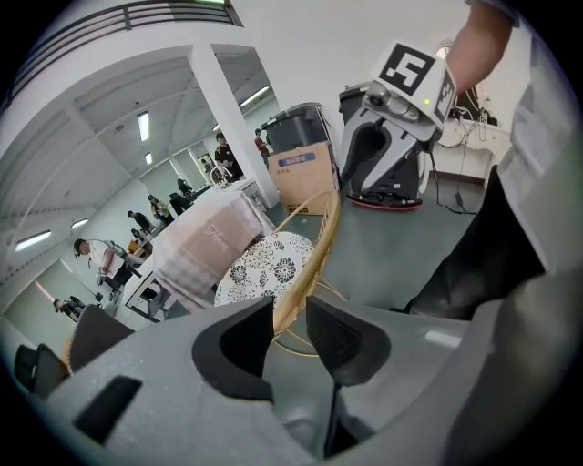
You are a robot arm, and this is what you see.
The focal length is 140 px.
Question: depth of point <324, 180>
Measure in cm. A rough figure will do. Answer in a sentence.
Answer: The camera is separated from point <324, 180> by 115 cm.

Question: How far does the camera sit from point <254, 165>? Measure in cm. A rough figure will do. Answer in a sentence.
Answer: In this image, the depth of point <254, 165> is roughly 157 cm.

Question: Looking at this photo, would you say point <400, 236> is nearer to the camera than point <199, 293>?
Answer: Nope.

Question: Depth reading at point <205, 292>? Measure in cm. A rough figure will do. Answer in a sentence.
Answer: Point <205, 292> is at a depth of 65 cm.

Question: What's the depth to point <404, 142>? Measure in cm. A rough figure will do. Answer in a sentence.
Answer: Judging by eye, point <404, 142> is 12 cm from the camera.

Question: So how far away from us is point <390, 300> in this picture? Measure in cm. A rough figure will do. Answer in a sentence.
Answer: The distance from the camera to point <390, 300> comes out to 61 cm.

